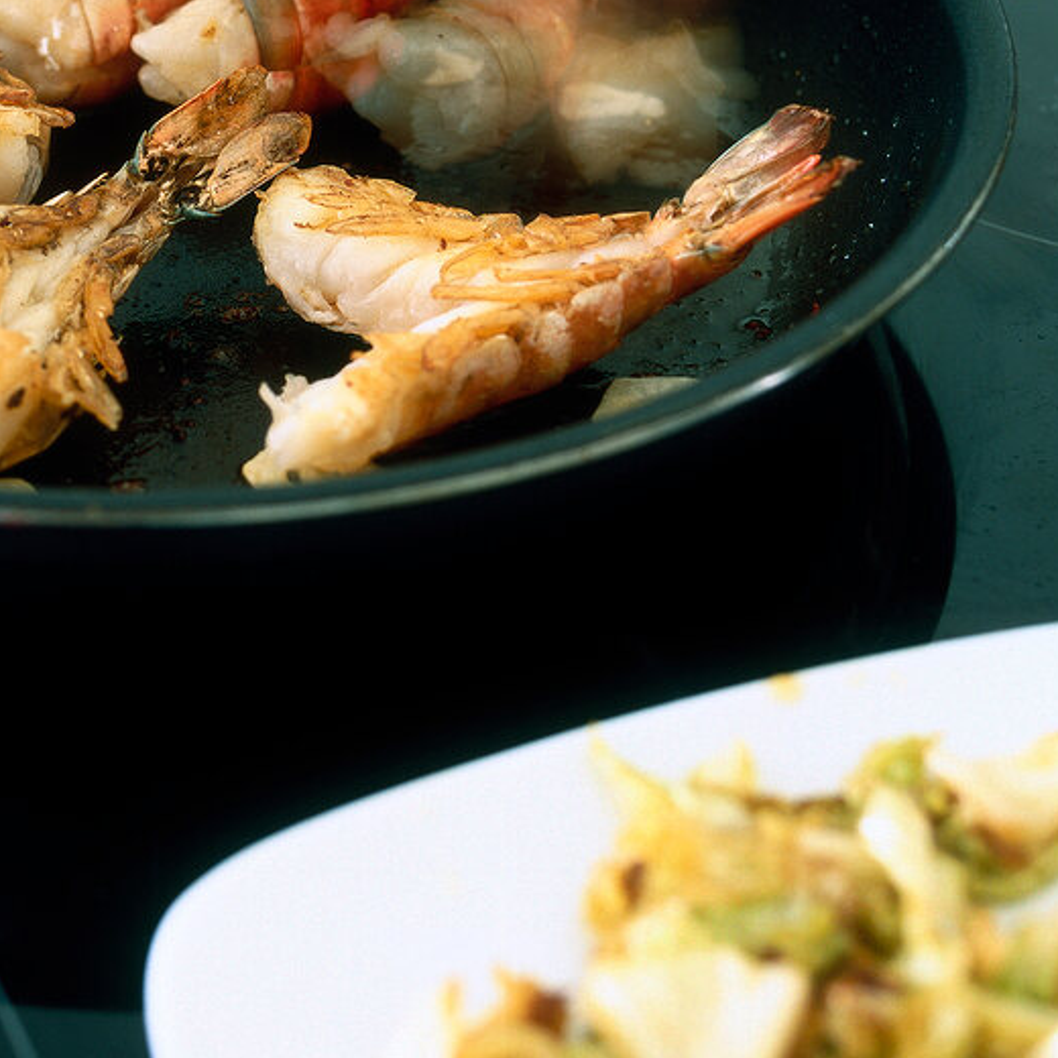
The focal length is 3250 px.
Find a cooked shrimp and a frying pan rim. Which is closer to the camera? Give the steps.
Cooked shrimp: at (493, 291), depth ≈ 54.2 cm
Frying pan rim: at (224, 497), depth ≈ 47.9 cm
Depths: 47.9 < 54.2
Closer: frying pan rim
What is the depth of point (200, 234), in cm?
58.8
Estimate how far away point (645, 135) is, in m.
0.598
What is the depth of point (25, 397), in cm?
52.9
